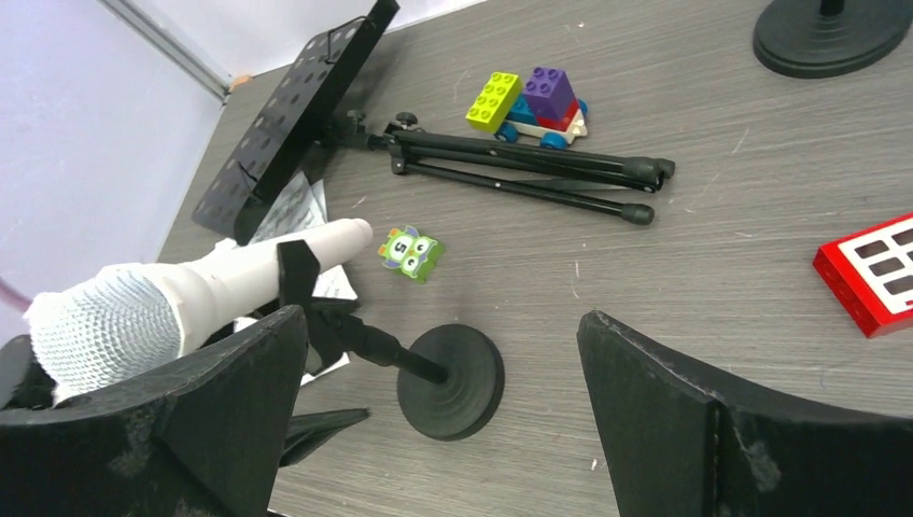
<question>In the wrist camera image, does the white microphone need to be moved right or left to be at the small green owl tile?</question>
<answer>Right</answer>
<question>Is the small green owl tile too wide to be grasped by fingers that can open only to 6 cm? Answer yes or no.</question>
<answer>No</answer>
<question>The white microphone stays put; to reach it, must the small green owl tile move farther from the camera or closer to it?</question>
<answer>Closer</answer>
